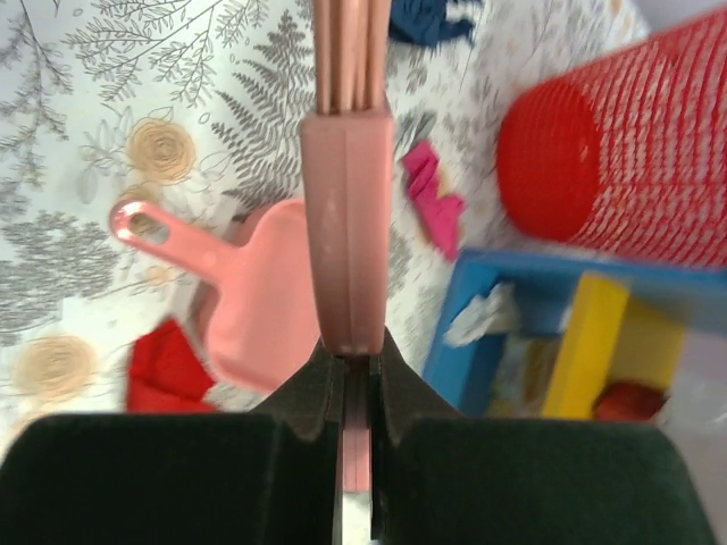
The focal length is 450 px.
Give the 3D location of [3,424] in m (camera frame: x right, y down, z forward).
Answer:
(-0.206, 0.084, 0.252)

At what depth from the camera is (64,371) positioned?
26.6cm

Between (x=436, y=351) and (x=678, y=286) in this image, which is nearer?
(x=678, y=286)

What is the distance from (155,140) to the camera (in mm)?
279

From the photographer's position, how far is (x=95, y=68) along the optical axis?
10.13 inches

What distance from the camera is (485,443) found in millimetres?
33

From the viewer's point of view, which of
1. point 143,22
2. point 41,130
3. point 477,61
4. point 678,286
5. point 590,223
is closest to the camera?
point 41,130

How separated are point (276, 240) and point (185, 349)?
0.10 metres

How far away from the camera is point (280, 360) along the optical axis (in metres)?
0.35

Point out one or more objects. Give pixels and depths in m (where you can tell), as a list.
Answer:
- brush (347,204)
- dark blue scrap (429,17): 0.359 m

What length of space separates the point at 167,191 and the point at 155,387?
0.13 m

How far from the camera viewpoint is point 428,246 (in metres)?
0.42

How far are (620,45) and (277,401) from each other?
2.271ft

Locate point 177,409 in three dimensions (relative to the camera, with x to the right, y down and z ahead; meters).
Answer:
(-0.123, 0.087, 0.294)

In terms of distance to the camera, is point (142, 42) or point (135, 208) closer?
point (135, 208)

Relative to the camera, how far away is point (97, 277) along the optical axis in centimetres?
27.1

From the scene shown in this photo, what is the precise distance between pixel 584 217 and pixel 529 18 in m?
0.23

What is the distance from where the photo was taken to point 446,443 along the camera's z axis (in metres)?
0.03
